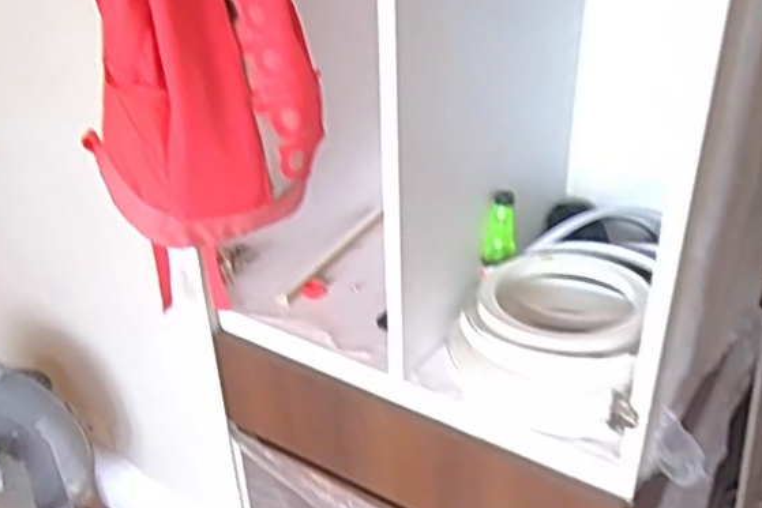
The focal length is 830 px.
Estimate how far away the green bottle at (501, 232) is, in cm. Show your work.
Edges: (495, 191), (499, 264)
True size ≈ 11.6 cm
Apparent size = √((499 − 495)² + (264 − 191)²) = 73 px
Distance = focal length × true size / apparent size = 830 × 11.6 / 73 = 131.9 cm
